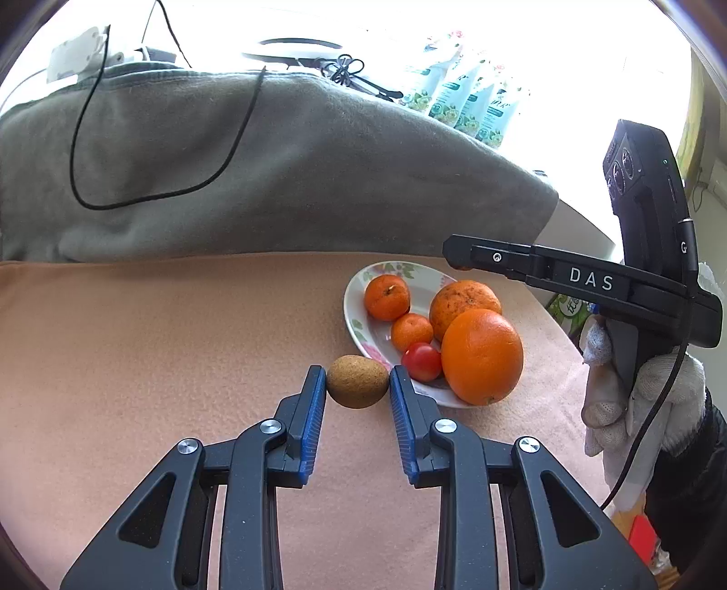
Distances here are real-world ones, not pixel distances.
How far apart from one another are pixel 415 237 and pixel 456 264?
192 mm

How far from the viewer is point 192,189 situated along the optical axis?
0.559 feet

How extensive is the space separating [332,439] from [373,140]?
0.818 ft

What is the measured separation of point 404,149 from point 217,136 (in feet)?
0.574

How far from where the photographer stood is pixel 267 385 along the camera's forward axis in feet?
0.619

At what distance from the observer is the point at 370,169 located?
24.7 centimetres

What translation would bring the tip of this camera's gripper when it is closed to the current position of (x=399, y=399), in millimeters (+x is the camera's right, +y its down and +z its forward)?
(15, 0, -35)

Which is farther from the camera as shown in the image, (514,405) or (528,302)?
(528,302)

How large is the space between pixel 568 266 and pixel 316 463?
17.8cm

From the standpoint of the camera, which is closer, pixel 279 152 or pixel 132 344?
pixel 132 344

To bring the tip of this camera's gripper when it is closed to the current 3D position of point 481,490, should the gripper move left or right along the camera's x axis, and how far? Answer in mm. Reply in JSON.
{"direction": "right", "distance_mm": 29}

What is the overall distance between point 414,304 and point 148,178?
0.293 m

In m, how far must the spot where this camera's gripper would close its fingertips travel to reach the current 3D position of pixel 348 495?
0.088

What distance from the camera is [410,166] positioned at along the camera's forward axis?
0.262 meters

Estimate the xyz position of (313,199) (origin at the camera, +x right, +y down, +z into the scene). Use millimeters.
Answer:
(-42, -94, 243)

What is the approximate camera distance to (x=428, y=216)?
32.6 cm

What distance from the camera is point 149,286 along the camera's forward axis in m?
0.208

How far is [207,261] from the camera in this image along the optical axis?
0.827ft

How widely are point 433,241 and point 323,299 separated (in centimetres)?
18.2

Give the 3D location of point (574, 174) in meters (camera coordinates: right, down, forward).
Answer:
(1.499, -0.883, 1.359)

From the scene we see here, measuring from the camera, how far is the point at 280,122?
0.194 meters

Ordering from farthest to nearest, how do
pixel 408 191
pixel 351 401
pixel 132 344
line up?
pixel 408 191
pixel 132 344
pixel 351 401

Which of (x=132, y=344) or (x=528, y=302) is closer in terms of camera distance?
(x=132, y=344)

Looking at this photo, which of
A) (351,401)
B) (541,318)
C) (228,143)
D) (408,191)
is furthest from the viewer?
(541,318)

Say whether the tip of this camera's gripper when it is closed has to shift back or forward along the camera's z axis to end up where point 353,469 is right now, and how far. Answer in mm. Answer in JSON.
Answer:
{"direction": "forward", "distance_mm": 30}

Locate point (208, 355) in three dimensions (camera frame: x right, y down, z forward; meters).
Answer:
(-0.114, 0.041, 0.188)

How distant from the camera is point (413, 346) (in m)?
0.218
